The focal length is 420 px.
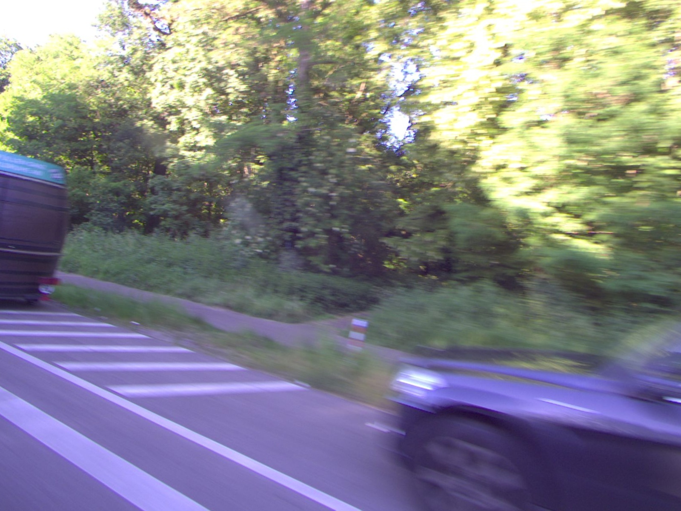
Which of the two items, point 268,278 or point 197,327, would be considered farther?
point 268,278

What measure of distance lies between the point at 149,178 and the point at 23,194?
1794 cm

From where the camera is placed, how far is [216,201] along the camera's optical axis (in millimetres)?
19914

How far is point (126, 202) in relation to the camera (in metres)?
21.9

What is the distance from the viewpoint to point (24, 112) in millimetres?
20030

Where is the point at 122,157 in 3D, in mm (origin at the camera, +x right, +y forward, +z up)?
(-11049, 21353, 4772)

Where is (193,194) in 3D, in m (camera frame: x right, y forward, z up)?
(-6.80, 19.54, 2.71)

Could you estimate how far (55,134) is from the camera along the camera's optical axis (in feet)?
78.4

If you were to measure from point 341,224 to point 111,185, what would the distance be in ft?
48.6

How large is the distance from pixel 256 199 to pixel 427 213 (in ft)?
19.1

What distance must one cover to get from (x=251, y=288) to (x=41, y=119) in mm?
19406

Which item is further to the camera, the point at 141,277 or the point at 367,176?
the point at 367,176

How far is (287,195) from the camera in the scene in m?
13.7

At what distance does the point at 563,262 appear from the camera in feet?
28.2

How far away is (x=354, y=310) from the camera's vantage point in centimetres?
1334

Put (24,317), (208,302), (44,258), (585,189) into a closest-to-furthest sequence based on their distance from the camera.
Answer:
(24,317)
(44,258)
(585,189)
(208,302)

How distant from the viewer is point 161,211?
18989 millimetres

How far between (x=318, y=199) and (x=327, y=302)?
301 cm

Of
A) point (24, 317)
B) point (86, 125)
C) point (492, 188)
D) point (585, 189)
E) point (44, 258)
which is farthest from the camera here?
point (86, 125)

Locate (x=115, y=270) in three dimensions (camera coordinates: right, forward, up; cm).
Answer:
(-763, 1422, -50)

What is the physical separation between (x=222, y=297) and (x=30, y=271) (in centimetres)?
500

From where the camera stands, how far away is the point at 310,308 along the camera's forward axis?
11.5 metres

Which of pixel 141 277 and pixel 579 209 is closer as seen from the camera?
pixel 579 209
